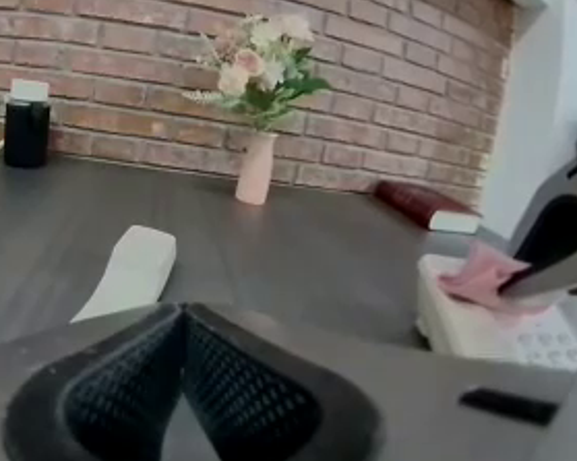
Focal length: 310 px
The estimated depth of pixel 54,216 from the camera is 31.2 cm.
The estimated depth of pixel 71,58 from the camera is 44.4 cm.
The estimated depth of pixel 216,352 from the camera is 9.5 cm.
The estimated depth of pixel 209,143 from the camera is 63.9 cm.
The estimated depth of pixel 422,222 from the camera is 69.3 cm.
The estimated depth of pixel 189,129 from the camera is 60.7 cm.
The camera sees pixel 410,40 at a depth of 73.4 cm.
